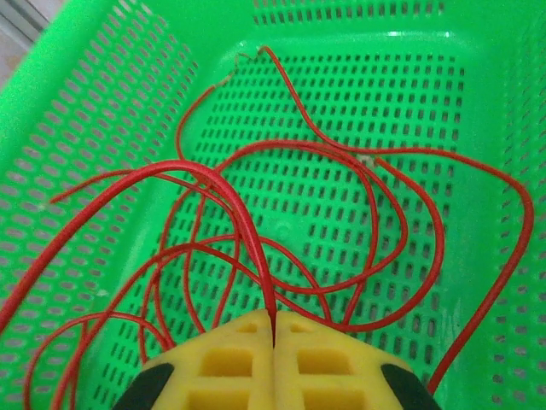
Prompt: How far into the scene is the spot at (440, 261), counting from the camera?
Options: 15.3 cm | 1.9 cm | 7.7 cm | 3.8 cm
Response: 15.3 cm

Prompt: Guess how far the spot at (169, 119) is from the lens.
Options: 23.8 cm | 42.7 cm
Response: 23.8 cm

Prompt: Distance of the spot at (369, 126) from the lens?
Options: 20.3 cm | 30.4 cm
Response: 20.3 cm

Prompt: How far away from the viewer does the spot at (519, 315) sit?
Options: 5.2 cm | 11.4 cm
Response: 11.4 cm

